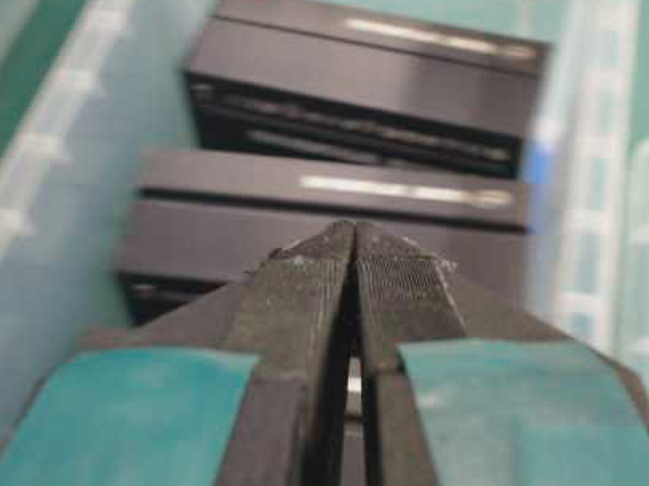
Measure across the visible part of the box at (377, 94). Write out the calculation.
Physical span ≈ 13.2 cm
Edges: (187, 61), (530, 121)
Span in pixels = √((530 - 187)² + (121 - 61)²) = 348 px
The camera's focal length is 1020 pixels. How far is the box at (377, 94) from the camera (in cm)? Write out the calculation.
Depth = focal length · physical span / span in pixels = 1020 · 13.2 / 348 = 38.7 cm
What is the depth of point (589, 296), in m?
0.281
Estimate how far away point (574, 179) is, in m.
0.309
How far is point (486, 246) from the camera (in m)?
0.342
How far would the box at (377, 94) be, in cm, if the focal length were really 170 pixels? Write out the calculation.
Depth = focal length · physical span / span in pixels = 170 · 13.2 / 348 = 6.4 cm
